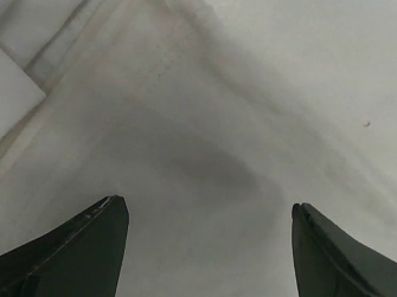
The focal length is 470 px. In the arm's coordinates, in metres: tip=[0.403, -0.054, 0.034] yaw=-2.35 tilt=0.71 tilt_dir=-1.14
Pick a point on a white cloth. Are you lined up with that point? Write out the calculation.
White cloth: pixel (345, 45)
Where the gripper would land if lowered straight down: (194, 194)
Error right in the picture ≈ 0.055 m
Error up in the picture ≈ 0.052 m
Picture right, in the arm's axes = (cos(yaw), sin(yaw)) = (cos(-2.35), sin(-2.35)) = (-0.703, -0.711)
Picture up, in the arm's axes = (-sin(yaw), cos(yaw)) = (0.711, -0.703)
Move = error right * picture right + error up * picture up = 0.055 * (-0.703, -0.711) + 0.052 * (0.711, -0.703) = (-0.002, -0.076) m
Target = tip + move = (0.403, -0.054) + (-0.002, -0.076) = (0.401, -0.130) m
Length of the move = sqrt((-0.002)^2 + (-0.076)^2) = 0.076 m
Lined up (within 0.02 m)? 0.076 >= 0.02, so no
